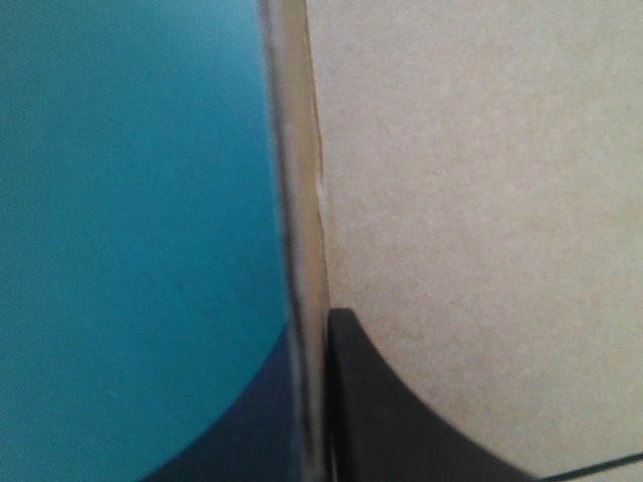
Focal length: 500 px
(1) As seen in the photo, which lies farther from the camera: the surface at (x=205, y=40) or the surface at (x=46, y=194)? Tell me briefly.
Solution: The more distant is the surface at (x=46, y=194).
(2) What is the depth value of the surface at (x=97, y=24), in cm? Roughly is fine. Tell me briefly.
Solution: That's 28 centimeters.
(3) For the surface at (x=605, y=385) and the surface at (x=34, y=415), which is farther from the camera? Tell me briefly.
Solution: The surface at (x=34, y=415).
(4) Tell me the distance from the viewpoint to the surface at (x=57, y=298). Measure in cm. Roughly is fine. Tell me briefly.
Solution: 31 centimeters or so.
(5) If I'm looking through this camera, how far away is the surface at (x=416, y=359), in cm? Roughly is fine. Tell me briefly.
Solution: Around 24 centimeters.
